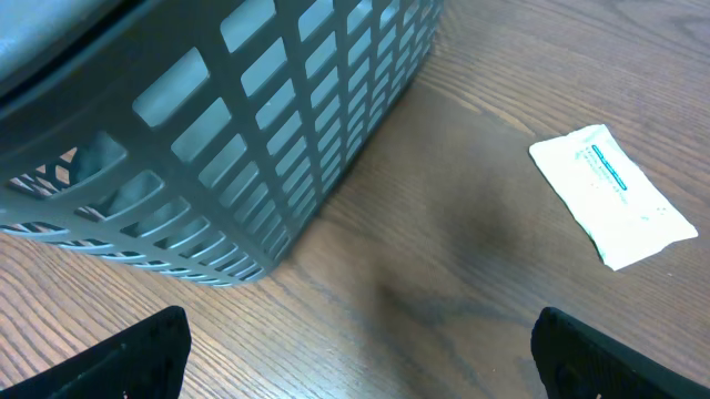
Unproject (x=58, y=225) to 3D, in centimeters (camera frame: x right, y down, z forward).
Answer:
(-9.8, 0.8, 11.7)

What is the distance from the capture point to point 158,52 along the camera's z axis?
0.097 meters

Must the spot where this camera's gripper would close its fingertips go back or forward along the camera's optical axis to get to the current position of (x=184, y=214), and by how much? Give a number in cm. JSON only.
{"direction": "forward", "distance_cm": 5.7}

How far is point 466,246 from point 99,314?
326mm

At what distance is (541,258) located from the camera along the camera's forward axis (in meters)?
0.314

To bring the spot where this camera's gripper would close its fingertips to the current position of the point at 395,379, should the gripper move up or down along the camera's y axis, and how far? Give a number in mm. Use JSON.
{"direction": "down", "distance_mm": 105}

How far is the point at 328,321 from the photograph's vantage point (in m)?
0.299

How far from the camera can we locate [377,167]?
0.360 m

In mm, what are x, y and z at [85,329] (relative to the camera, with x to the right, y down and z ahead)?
(-231, 110, 303)

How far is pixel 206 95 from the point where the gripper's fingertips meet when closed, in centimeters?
9.0

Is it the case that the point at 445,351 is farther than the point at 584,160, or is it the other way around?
the point at 584,160

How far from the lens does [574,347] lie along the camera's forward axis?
0.247ft

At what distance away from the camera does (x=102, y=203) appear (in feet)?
0.398

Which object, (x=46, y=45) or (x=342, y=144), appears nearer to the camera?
(x=46, y=45)

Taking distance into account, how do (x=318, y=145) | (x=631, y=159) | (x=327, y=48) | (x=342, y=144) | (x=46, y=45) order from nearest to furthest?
(x=46, y=45) < (x=327, y=48) < (x=318, y=145) < (x=342, y=144) < (x=631, y=159)

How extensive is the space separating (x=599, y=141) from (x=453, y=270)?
0.204 metres

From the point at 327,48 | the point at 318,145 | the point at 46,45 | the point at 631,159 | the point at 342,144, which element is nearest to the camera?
the point at 46,45

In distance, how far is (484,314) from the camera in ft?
0.970

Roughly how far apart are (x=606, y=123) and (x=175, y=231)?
41.3cm

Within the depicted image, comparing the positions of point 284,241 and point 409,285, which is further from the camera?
point 409,285

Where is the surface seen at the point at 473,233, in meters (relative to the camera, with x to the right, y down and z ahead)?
(0.104, 0.030, 0.326)

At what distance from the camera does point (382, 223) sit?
0.334 metres

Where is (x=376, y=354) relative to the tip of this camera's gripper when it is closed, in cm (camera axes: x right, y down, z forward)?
(1.6, 8.9, 19.1)

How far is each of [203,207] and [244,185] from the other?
27mm

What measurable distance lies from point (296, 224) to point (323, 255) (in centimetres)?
5.9

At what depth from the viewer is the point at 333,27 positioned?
172 mm

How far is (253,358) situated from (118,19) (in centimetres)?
26.8
